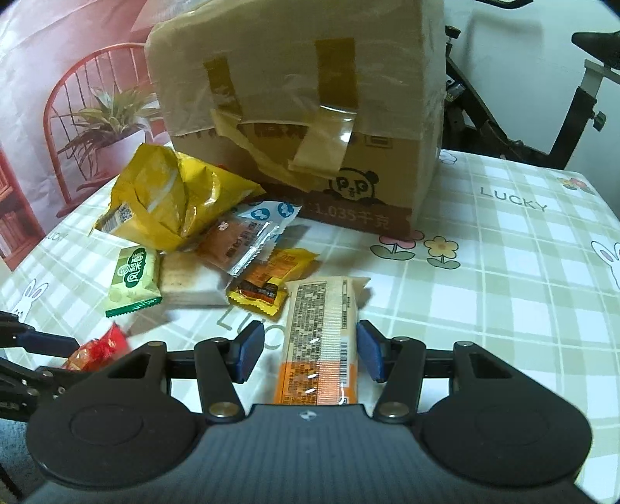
Which sits closer to the camera, pixel 407,389 or the taped cardboard box located at 295,97, in this frame?
Answer:
pixel 407,389
Find the depth of the small orange-yellow packet located at 271,283. (Unit: millimetres)
Answer:
211
What's the straight distance from the small orange-yellow packet located at 271,283 over to the white wafer pack located at 190,279, in millimetres?
Answer:
68
Can you tell how far the green packet located at 134,279 is from the camera, in millimetres?
Answer:
202
Checking: how far is the white wafer pack located at 190,279 from my camera right now, in millimetres?
Answer:
218
How far off is the taped cardboard box located at 295,97 from the big yellow bag located at 171,198, in millimetres?
Answer:
119
